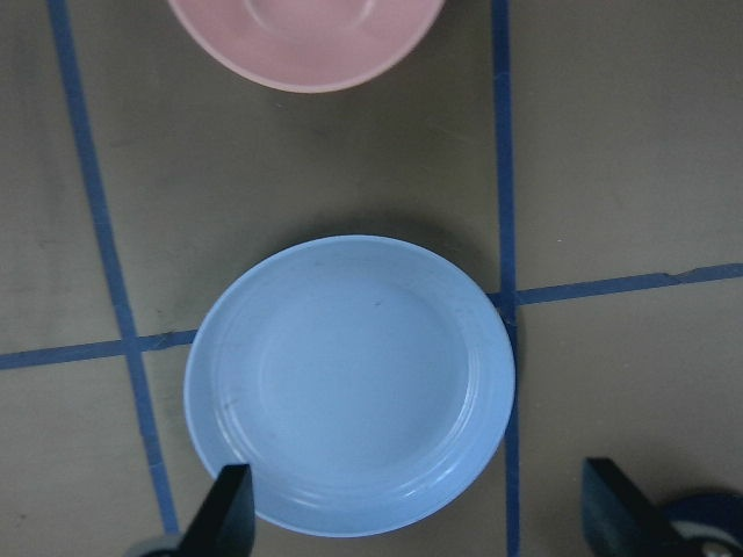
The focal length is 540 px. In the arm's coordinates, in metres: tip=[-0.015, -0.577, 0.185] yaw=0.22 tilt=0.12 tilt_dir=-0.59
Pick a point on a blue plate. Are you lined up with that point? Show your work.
Blue plate: pixel (350, 371)
Going straight down, the gripper lands at: (371, 319)
Offset right in the image: about -0.014 m
Offset up in the image: about -0.035 m
Image right, in the arm's axes = (cos(yaw), sin(yaw)) = (cos(0.22), sin(0.22)) = (0.976, 0.218)
Image up, in the arm's axes = (-sin(yaw), cos(yaw)) = (-0.218, 0.976)
Move = offset right * image right + offset up * image up = -0.014 * (0.976, 0.218) + (-0.035) * (-0.218, 0.976) = (-0.006, -0.037) m
New position = tip + move = (-0.015, -0.577) + (-0.006, -0.037) = (-0.021, -0.614) m
Length of the move = sqrt((-0.006)^2 + (-0.037)^2) = 0.037 m
Lined up (within 0.02 m)? 0.037 >= 0.02, so no
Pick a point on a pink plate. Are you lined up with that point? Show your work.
Pink plate: pixel (290, 45)
Going straight down, the gripper lands at: (371, 319)
Offset right in the image: about -0.039 m
Offset up in the image: about 0.155 m
Image right, in the arm's axes = (cos(yaw), sin(yaw)) = (cos(0.22), sin(0.22)) = (0.976, 0.218)
Image up, in the arm's axes = (-sin(yaw), cos(yaw)) = (-0.218, 0.976)
Move = offset right * image right + offset up * image up = -0.039 * (0.976, 0.218) + 0.155 * (-0.218, 0.976) = (-0.072, 0.143) m
New position = tip + move = (-0.015, -0.577) + (-0.072, 0.143) = (-0.087, -0.434) m
Length of the move = sqrt((-0.072)^2 + 0.143^2) = 0.160 m
Lined up (within 0.02 m)? 0.160 >= 0.02, so no
